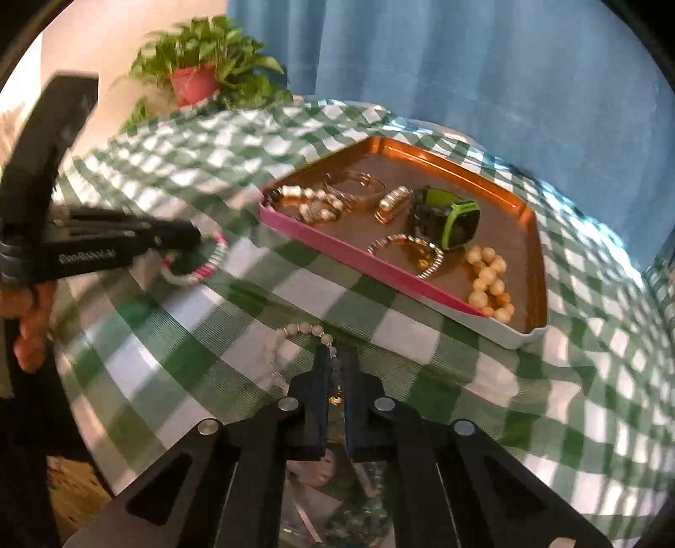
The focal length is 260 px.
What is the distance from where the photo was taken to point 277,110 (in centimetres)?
40.6

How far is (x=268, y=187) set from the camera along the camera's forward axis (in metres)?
0.217

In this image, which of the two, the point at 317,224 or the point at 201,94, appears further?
the point at 201,94

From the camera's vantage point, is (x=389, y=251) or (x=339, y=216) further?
(x=339, y=216)

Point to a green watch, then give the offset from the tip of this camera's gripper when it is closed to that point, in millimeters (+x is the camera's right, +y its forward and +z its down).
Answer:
[454, 221], offset (88, 48, -85)

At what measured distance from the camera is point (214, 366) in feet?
0.405

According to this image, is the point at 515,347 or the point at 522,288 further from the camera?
the point at 522,288

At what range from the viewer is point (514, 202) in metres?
0.280

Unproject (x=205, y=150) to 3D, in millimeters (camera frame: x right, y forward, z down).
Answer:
(-193, 310, -201)

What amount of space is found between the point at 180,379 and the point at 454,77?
62.9 centimetres

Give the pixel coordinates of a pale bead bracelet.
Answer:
[304,331]

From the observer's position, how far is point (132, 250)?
109 millimetres

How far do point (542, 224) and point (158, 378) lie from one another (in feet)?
1.433

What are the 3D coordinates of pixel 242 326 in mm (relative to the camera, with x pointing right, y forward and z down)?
(-54, 141, 23)

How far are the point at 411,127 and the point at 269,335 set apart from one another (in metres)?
0.543

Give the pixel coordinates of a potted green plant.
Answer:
[194, 82]

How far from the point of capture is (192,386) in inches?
4.48

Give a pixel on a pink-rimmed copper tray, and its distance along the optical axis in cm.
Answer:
(350, 255), 17.2 cm

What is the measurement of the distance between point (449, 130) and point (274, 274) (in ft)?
1.763

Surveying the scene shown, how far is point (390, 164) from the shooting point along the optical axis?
31.6 cm

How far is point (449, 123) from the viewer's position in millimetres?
446
